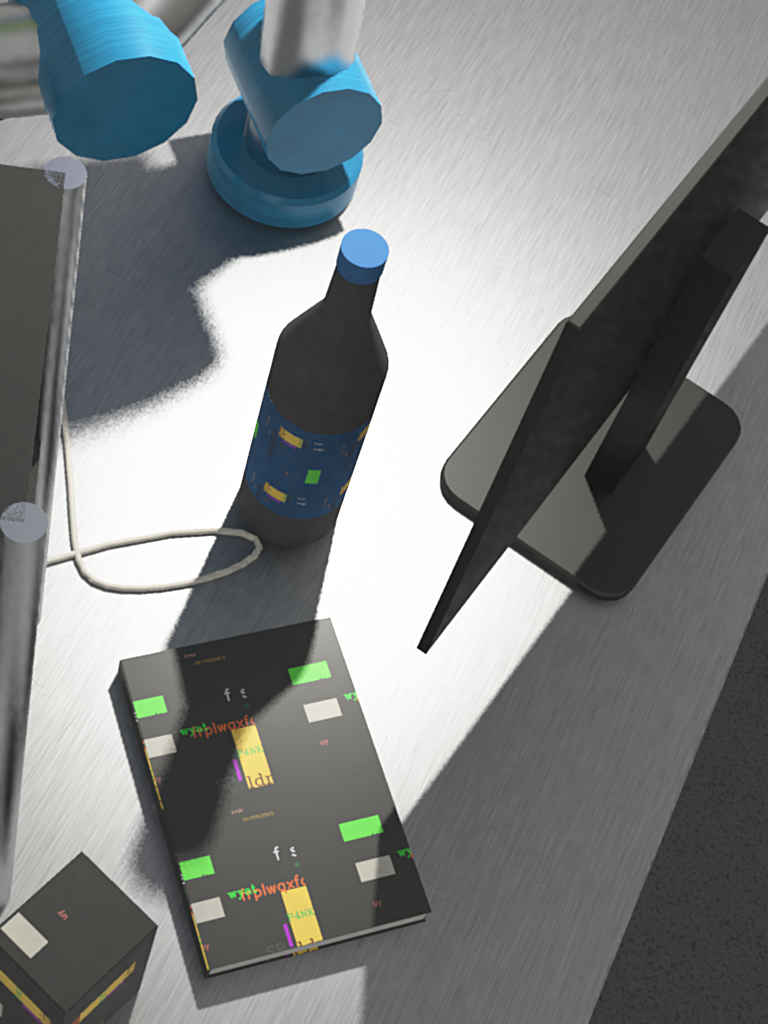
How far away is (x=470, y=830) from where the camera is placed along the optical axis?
1342 millimetres

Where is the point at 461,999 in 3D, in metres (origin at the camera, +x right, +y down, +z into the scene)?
(0.050, 0.317, 1.280)

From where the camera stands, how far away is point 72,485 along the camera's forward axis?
4.639 feet

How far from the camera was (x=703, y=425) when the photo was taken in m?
1.55

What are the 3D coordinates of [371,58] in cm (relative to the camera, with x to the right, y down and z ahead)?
(-1.1, -38.9, 169.2)

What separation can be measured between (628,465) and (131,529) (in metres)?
0.37

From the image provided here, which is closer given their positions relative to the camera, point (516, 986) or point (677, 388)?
point (516, 986)

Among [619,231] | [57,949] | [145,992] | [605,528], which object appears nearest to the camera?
[57,949]

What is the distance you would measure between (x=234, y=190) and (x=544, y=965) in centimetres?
64.9

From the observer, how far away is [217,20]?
1680 millimetres

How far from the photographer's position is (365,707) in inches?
54.10

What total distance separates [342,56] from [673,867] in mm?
1070

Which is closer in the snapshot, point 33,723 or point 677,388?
point 33,723

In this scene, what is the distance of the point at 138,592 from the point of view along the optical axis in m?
1.39

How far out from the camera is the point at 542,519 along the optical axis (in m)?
1.47

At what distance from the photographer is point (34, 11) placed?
1229 millimetres

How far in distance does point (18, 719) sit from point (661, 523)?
2.065 feet
